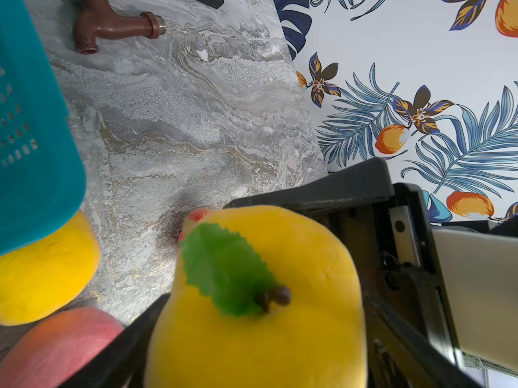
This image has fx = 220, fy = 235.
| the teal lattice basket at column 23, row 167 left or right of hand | left |
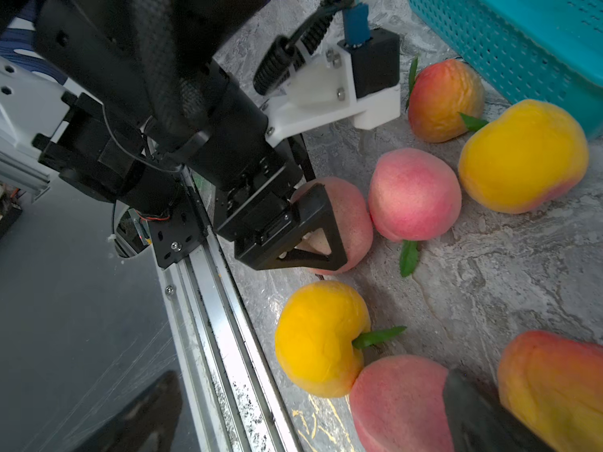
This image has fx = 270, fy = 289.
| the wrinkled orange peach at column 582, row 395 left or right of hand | right |
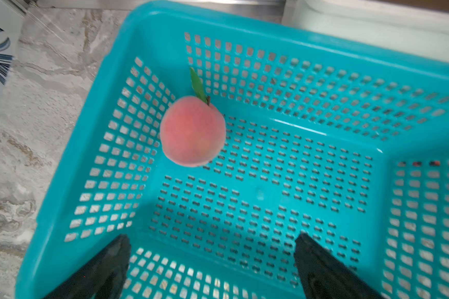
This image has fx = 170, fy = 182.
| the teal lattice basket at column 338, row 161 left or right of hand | right |
